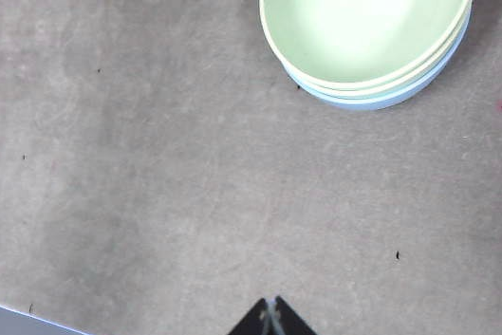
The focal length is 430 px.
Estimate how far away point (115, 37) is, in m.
0.442
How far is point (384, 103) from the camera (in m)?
0.308
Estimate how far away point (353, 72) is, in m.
0.335
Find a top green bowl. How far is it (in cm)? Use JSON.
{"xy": [343, 45], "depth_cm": 35.4}
